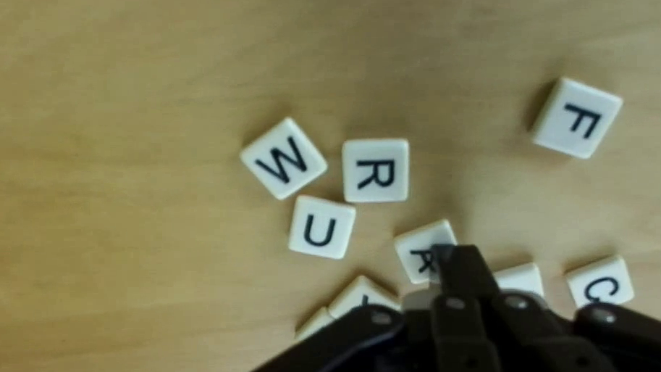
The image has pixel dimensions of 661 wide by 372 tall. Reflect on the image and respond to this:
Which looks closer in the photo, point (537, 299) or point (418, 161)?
point (537, 299)

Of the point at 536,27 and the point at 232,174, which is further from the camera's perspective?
the point at 232,174

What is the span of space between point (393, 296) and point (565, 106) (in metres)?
0.082

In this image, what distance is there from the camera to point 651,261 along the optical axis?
0.556 ft

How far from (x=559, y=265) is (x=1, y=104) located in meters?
0.174

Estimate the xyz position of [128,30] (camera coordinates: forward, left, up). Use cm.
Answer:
(14.2, 5.1, 3.9)

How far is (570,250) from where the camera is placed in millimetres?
169

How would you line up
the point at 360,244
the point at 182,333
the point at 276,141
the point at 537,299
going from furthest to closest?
the point at 182,333 > the point at 360,244 > the point at 276,141 > the point at 537,299

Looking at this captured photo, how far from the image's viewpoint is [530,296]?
0.416 ft

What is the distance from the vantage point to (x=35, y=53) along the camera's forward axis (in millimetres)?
146

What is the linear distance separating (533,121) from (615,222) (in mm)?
47

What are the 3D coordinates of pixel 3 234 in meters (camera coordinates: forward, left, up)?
(0.174, 0.103, -0.016)

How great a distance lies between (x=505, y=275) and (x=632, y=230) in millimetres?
42

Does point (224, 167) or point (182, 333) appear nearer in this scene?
point (224, 167)

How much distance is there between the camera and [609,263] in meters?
0.167

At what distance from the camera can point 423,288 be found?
0.178m

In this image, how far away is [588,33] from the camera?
0.447 feet

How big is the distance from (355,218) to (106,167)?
0.247 feet

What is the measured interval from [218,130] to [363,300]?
73 millimetres

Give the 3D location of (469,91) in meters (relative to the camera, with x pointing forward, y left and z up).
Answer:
(0.145, -0.038, 0.026)

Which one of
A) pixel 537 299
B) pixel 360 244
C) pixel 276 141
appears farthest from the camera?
pixel 360 244

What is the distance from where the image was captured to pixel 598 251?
6.63 inches

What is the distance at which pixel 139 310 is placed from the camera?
18.8 centimetres
